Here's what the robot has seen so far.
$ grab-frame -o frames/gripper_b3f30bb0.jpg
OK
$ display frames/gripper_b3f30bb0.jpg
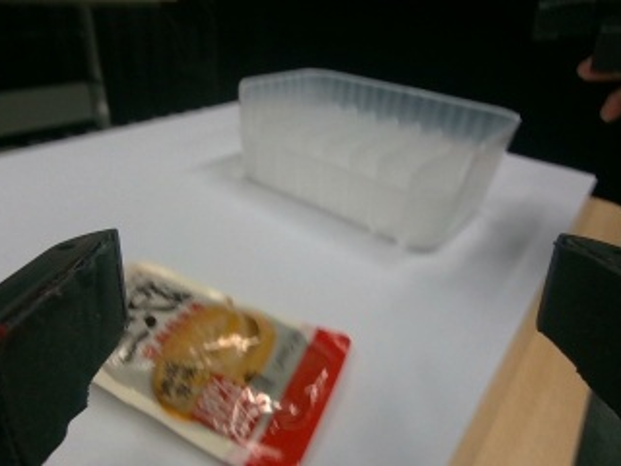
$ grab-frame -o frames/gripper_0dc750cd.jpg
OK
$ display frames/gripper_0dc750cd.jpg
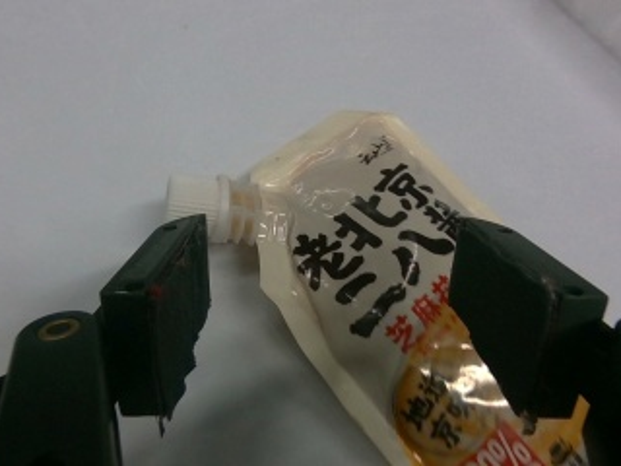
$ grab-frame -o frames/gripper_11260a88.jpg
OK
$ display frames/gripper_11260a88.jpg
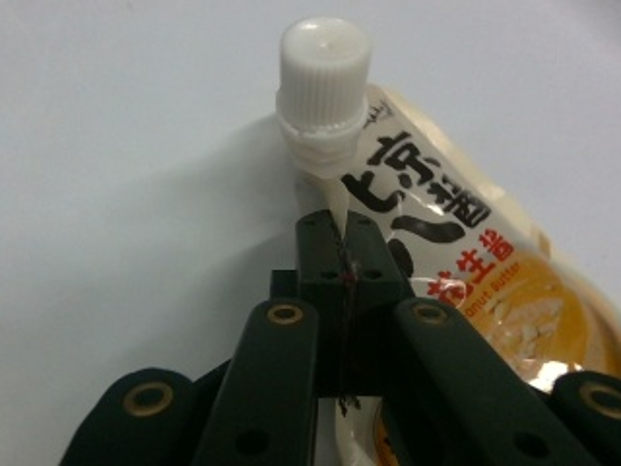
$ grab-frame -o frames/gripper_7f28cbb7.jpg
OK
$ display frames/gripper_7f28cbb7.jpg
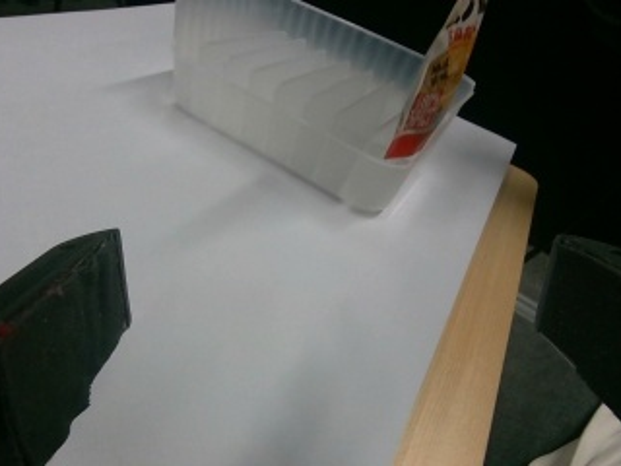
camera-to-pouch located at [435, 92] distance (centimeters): 30.0
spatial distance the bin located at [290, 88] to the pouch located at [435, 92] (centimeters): 10.6
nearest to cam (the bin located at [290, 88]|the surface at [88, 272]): surface at [88, 272]
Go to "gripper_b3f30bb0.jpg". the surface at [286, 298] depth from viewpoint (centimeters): 27.9
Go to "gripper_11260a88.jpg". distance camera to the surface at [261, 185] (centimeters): 13.2
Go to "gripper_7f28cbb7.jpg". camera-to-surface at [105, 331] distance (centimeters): 8.1
